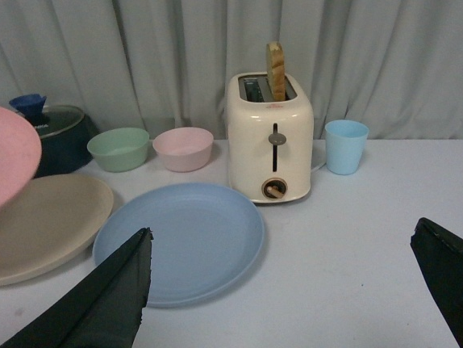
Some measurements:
In the real world, how wide is the light blue cup (centimetres)? Answer in a sentence.
I'd put it at 6.5 cm.
Which one is closer to the lens, the light blue cup or the blue plate at [182, 239], in this image? Answer in a sentence.
The nearer one is the blue plate.
What distance is the beige plate at [41, 222] from the camera at (centimetres)? Answer in a sentence.
Its depth is about 49.1 cm.
How long is the light blue cup at its longest point (centimetres)? Tell me briefly.
Best guess, 10.3 cm.
